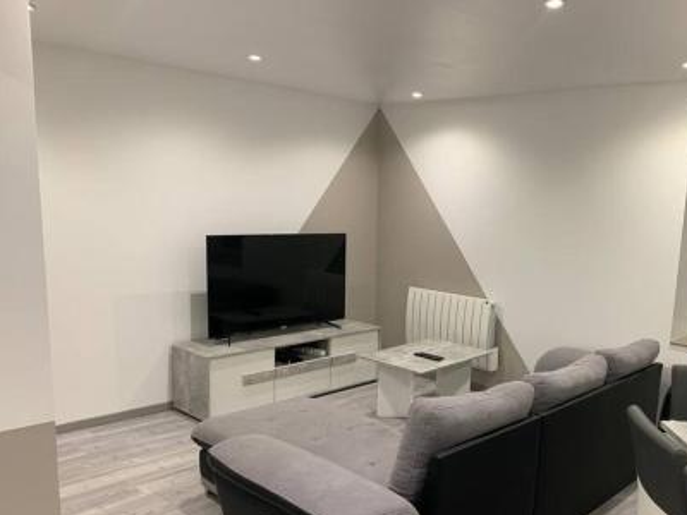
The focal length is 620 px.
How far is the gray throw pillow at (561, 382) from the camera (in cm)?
290.0
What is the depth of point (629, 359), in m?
3.412
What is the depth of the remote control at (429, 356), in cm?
462.9
